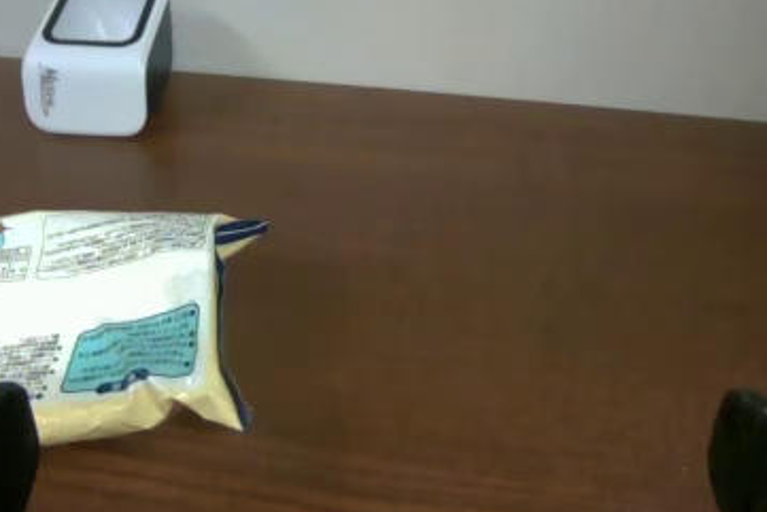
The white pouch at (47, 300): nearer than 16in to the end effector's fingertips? yep
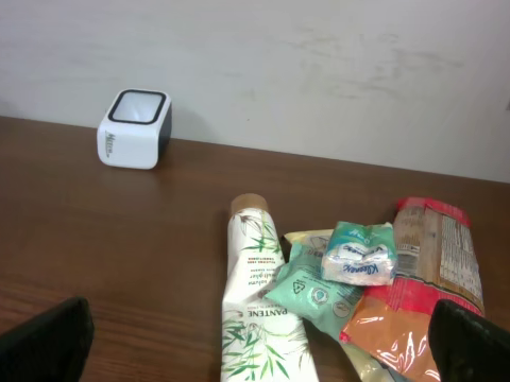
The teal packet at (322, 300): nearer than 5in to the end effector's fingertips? nope
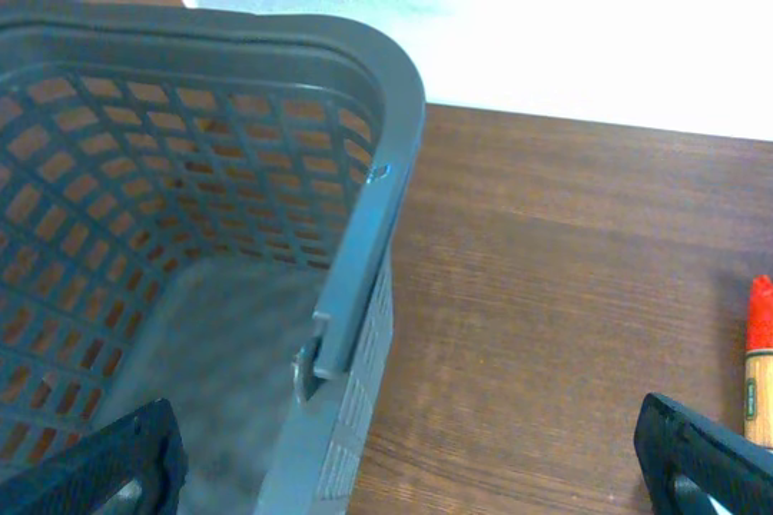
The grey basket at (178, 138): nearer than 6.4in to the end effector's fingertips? nope
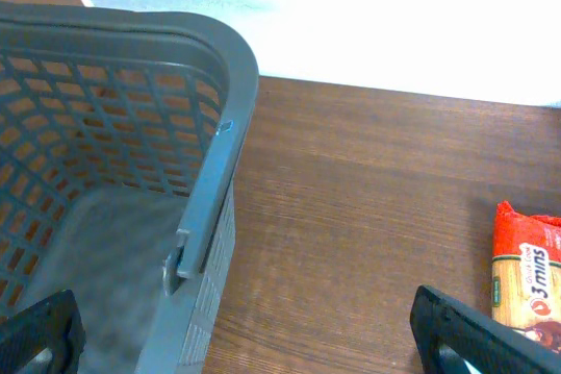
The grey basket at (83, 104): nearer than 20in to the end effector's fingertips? yep
